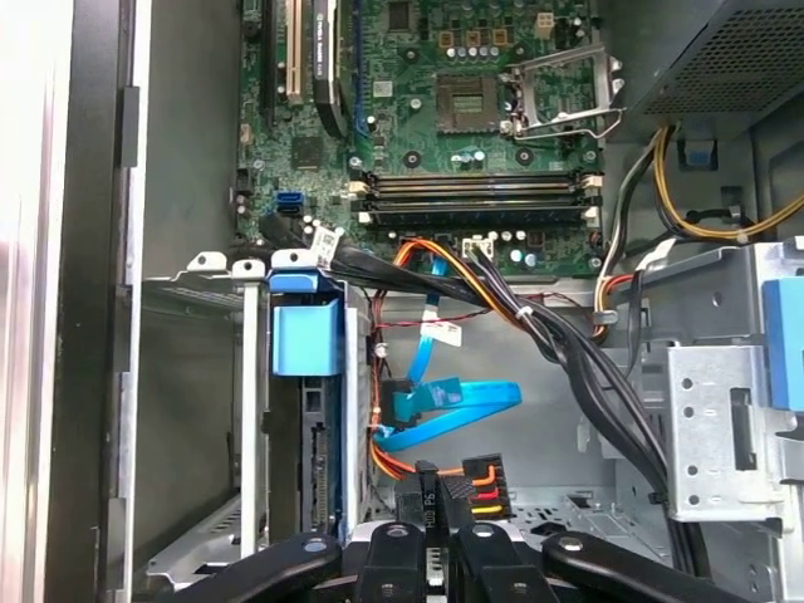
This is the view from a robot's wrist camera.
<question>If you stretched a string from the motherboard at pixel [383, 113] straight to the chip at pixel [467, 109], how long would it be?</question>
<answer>The distance separating the motherboard at pixel [383, 113] and the chip at pixel [467, 109] is roughly 5.7 cm.</answer>
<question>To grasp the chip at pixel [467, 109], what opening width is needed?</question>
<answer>For the chip at pixel [467, 109], the width is 4.1 cm.</answer>
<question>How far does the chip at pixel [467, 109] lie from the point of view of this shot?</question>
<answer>The camera sees the chip at pixel [467, 109] at a depth of 33.7 cm.</answer>
